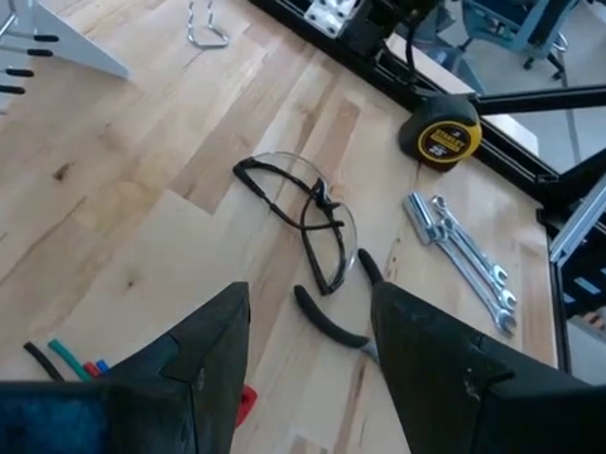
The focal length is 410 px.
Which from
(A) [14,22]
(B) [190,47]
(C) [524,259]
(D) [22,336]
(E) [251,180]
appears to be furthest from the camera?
(C) [524,259]

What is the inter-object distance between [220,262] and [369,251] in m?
0.158

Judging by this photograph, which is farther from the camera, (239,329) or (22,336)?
(22,336)

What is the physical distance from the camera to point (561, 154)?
8.987 feet

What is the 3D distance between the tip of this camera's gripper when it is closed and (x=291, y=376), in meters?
0.222

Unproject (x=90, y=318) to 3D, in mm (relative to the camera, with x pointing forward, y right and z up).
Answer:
(262, -142, -61)

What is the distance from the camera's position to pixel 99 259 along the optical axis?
284 millimetres

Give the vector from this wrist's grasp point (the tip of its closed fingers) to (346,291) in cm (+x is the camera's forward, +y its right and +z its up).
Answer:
(26.6, 3.6, -3.9)

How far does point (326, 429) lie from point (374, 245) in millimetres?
185

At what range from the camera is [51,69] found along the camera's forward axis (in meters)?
0.343

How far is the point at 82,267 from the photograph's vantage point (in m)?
0.276

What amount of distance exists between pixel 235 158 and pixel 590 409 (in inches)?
14.65

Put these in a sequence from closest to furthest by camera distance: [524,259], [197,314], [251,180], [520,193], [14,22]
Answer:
[197,314] < [14,22] < [251,180] < [524,259] < [520,193]

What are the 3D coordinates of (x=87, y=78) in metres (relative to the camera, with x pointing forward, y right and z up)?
(0.357, -0.194, 0.134)

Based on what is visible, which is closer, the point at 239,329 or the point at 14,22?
the point at 239,329

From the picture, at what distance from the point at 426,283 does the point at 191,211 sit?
24.9 cm

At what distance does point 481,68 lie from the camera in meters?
2.847

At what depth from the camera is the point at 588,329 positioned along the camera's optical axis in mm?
1883

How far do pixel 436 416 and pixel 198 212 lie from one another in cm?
29.5

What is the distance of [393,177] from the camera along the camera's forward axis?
0.493m

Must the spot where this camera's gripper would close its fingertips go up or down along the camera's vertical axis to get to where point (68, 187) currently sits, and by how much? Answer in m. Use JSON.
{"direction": "up", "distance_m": 0.050}

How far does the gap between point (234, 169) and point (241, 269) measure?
10.1cm

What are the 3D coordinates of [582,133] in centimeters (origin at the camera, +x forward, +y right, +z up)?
(309.3, 204.1, 68.7)

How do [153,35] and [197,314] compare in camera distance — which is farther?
[153,35]

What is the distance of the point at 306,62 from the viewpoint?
527 millimetres

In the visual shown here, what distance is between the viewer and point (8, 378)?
9.16 inches

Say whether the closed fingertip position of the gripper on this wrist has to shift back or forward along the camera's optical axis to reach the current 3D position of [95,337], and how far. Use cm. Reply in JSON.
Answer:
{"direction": "forward", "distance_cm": 14.9}
